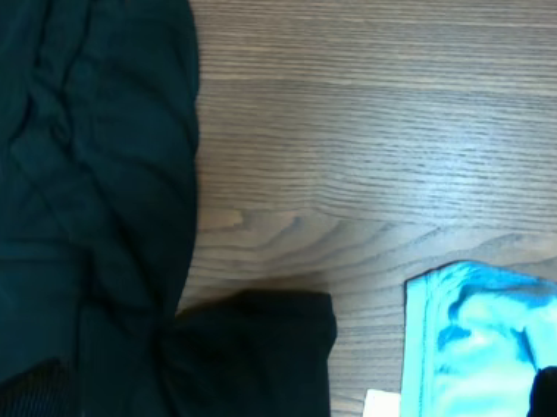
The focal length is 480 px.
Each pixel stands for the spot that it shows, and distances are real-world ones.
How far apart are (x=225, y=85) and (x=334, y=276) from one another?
14.9 centimetres

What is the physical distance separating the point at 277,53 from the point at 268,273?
0.489 feet

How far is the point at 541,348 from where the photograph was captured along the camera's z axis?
0.290m

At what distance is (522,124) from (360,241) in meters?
0.132

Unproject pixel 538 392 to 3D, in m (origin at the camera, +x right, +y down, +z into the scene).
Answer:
(0.051, 0.036, 0.090)

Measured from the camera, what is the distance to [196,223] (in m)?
0.330

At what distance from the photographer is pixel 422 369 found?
1.044 feet

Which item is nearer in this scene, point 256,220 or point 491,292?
point 491,292

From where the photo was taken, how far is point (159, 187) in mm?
322

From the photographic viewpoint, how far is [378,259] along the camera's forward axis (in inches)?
12.59

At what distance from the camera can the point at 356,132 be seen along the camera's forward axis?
0.318 m

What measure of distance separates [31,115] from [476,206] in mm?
296

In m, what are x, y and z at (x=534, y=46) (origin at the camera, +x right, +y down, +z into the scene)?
(0.167, -0.106, 0.302)

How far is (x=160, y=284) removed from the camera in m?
0.325

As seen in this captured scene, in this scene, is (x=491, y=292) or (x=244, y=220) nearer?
(x=491, y=292)

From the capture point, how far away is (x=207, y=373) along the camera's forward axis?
1.031ft

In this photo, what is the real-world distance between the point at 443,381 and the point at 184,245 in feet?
0.651

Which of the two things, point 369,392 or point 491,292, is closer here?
point 491,292

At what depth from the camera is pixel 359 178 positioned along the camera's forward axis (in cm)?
31.9

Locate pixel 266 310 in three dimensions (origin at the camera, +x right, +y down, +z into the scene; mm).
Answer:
(-8, 69, 321)

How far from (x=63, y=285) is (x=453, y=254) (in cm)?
25.6
